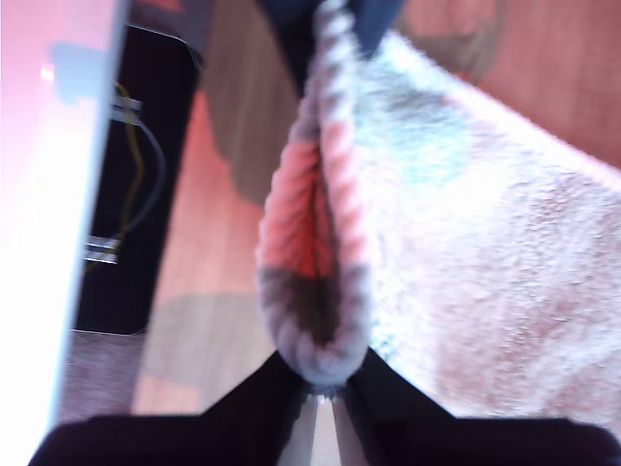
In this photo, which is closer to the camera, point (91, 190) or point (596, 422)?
point (91, 190)

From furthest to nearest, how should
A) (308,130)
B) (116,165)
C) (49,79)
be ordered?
(116,165)
(49,79)
(308,130)

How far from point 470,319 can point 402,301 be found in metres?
0.036

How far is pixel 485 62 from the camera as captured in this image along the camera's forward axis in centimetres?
20.6

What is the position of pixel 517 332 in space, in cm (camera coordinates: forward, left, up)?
(20.9, -9.5, -4.6)

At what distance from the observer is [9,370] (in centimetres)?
16.9

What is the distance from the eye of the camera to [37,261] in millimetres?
169

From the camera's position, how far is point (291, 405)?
0.082m

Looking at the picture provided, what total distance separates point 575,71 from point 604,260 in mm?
95

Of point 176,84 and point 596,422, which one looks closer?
point 596,422

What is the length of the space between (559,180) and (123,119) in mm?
676

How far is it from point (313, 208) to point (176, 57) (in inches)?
29.01

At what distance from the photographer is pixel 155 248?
28.95 inches

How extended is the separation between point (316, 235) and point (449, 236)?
0.116 metres

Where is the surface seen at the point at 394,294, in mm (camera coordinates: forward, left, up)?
(191, -34, -26)

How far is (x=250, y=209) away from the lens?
0.184m

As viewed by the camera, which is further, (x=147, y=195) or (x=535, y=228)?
(x=147, y=195)

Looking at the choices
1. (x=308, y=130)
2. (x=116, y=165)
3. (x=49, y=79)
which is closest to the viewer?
(x=308, y=130)

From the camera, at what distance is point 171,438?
54mm

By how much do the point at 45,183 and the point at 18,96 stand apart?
33 mm

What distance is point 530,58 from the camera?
211 mm

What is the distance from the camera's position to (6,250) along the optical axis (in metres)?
0.166

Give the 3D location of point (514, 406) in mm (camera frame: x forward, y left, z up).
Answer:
(210, -94, -81)
